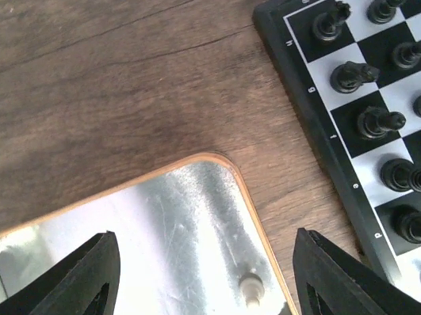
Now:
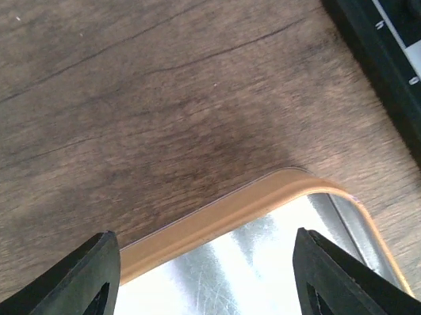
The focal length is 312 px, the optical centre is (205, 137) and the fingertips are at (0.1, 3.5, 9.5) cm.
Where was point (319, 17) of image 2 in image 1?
[250, 33]
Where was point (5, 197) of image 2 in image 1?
out of view
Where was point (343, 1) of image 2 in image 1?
[264, 21]
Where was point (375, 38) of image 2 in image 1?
[285, 53]
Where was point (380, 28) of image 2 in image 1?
[289, 46]
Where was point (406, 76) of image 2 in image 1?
[306, 85]
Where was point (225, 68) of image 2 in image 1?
[170, 66]
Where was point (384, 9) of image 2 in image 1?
[293, 31]
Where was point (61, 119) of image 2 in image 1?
[36, 94]
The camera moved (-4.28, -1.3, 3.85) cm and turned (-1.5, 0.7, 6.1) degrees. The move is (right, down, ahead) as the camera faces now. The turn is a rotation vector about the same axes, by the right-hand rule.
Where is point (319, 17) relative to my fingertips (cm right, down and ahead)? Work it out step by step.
Match in image 1: (250, 33)
Lens distortion: small
Corrected for the turn = (250, 33) rotated by (1.5, -0.7, -6.1) degrees = (235, 20)
Shift in x = 235 - 319 = -84 px
Pixels from centre = 235 - 205 = 30 px
Depth = (focal length * move right - pixels from centre * move ahead) / shift = (312 * (-4.28) - 30 * 3.85) / (-84) = (-1335.36 - 115.5) / (-84) = -1450.86 / (-84) = 17.3 cm
Right of the camera = (x - centre x) * depth / focal length = (319 - 205) * 17.3 / 312 = 6.3 cm
Down from the camera = (y - centre y) * depth / focal length = (17 - 137) * 17.3 / 312 = -6.7 cm
Offset = (right, down, depth) - fingertips = (6.3, -6.7, 17.3) - (0.1, 3.5, 9.5) = (6.2, -10.2, 7.8) cm
Would closing now pinch that exact spot? no
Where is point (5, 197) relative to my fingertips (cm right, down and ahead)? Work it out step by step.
Match in image 1: out of view, so can't triangulate
Depth ≈ 18.4 cm
Right of the camera = (x - centre x) * depth / focal length = (5 - 205) * 18.4 / 312 = -11.8 cm
Down from the camera = (y - centre y) * depth / focal length = (197 - 137) * 18.4 / 312 = 3.5 cm
Offset = (right, down, depth) - fingertips = (-11.8, 3.5, 18.4) - (0.1, 3.5, 9.5) = (-11.9, 0.0, 8.9) cm
Would closing now pinch that exact spot? no
